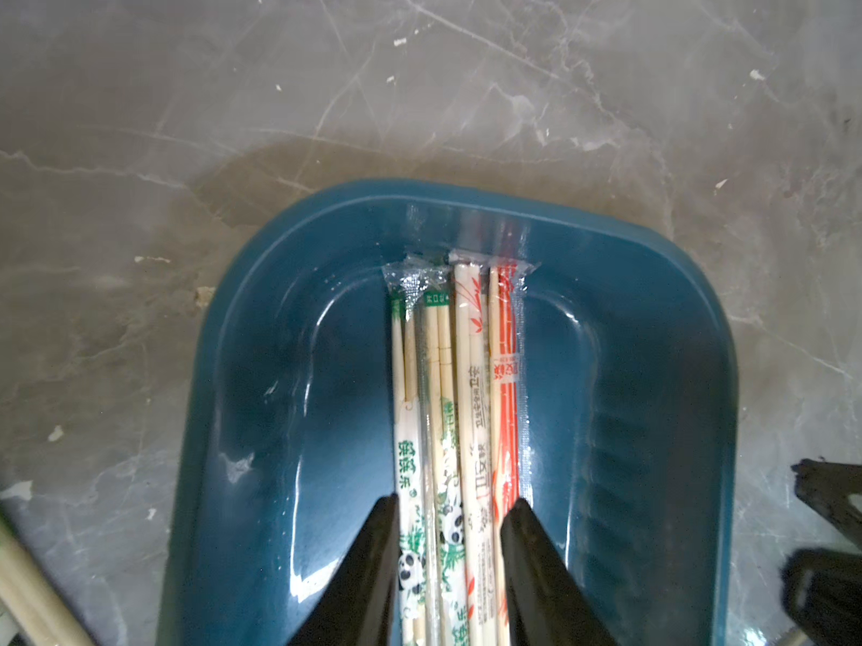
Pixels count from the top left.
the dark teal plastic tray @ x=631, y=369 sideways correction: 8.1 centimeters to the right
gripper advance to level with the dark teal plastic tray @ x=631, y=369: 6.8 centimeters
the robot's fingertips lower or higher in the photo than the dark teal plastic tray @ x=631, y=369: lower
